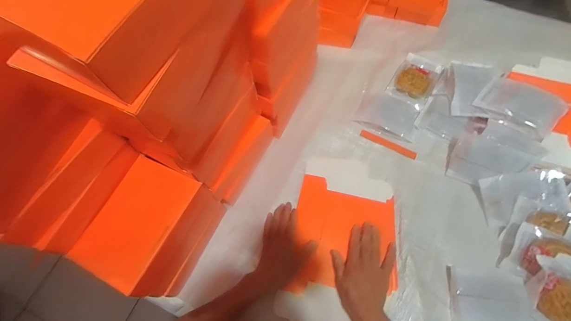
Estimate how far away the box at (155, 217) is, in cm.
46.9
